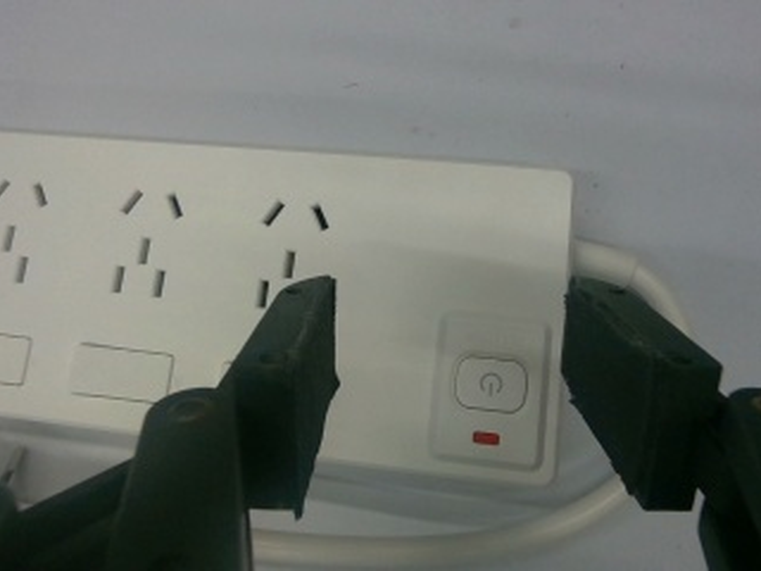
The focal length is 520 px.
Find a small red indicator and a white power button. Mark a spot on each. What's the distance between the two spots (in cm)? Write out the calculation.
Small red indicator: at (486, 438), depth ≈ 12.9 cm
White power button: at (491, 377), depth ≈ 13.1 cm
Difference across the image ≈ 1.5 cm
Depth difference = 13.1 − 12.9 = 0.2 cm
Straight-line distance = √(difference across the image² + depth difference²) = √(1.5² + 0.2²) = 1.5 cm
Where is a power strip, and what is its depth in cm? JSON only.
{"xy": [101, 255], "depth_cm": 14.9}
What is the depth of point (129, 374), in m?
0.142
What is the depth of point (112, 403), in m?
0.142
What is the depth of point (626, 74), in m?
0.168
